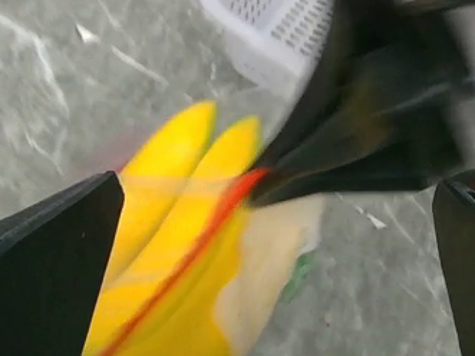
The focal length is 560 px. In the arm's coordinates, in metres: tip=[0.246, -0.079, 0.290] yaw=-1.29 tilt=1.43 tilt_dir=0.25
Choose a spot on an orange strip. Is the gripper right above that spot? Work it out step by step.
Orange strip: at (236, 193)
Spot straight below the gripper: (225, 291)
Error right in the image ≈ -0.002 m
Error up in the image ≈ 0.034 m
Image right, in the arm's axes = (cos(yaw), sin(yaw)) = (cos(-1.29), sin(-1.29)) = (0.277, -0.961)
Image up, in the arm's axes = (-sin(yaw), cos(yaw)) = (0.961, 0.277)
Move = error right * image right + error up * image up = -0.002 * (0.277, -0.961) + 0.034 * (0.961, 0.277) = (0.032, 0.011) m
Goal = tip + move = (0.246, -0.079) + (0.032, 0.011) = (0.278, -0.068) m
Distance to move = sqrt(0.032^2 + 0.011^2) = 0.034 m
Lined up (within 0.02 m)? 0.034 >= 0.02, so no
